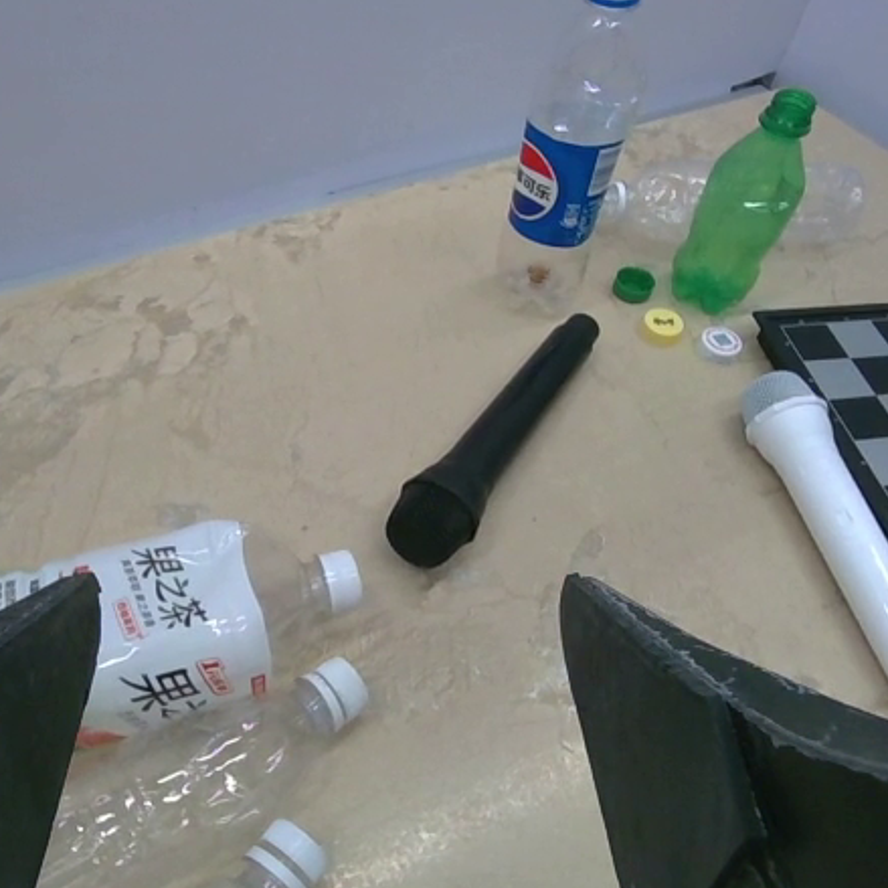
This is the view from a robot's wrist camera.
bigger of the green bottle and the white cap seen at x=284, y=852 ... the green bottle
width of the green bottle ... 5.7cm
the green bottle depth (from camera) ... 51.8cm
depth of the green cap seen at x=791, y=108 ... 48.6cm
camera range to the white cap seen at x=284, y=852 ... 32.2cm
